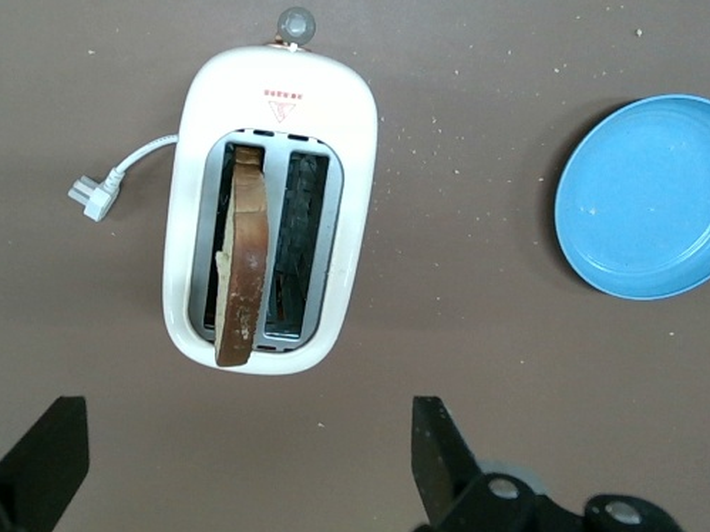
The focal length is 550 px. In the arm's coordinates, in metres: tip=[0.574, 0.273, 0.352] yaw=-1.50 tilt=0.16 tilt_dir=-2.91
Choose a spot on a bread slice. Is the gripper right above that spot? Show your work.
Bread slice: pixel (245, 246)
Going straight down, the gripper lands at: (259, 259)
Offset right in the picture ≈ -0.007 m
Offset up in the picture ≈ 0.006 m
Picture right, in the arm's axes = (cos(yaw), sin(yaw)) = (cos(-1.50), sin(-1.50)) = (0.071, -0.997)
Picture up, in the arm's axes = (-sin(yaw), cos(yaw)) = (0.997, 0.071)
Move = offset right × picture right + offset up × picture up = -0.007 × (0.071, -0.997) + 0.006 × (0.997, 0.071) = (0.005, 0.007) m
Target = tip + move = (0.574, 0.273) + (0.005, 0.007) = (0.579, 0.280) m
Distance to move = √(0.005² + 0.007²) = 0.009 m
Lined up (within 0.02 m)? 0.009 < 0.02, so yes
